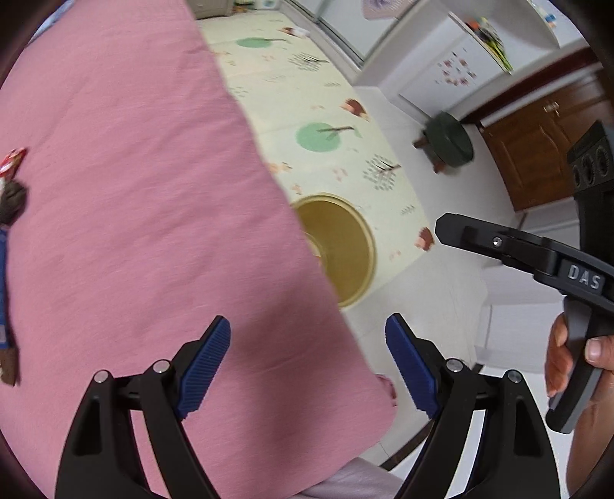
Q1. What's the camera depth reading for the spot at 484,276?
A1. 1215 mm

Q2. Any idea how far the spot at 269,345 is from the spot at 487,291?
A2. 1584 mm

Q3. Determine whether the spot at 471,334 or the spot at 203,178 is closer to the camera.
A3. The spot at 203,178

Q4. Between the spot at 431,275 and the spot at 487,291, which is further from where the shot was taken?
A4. The spot at 487,291

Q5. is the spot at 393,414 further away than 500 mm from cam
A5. No

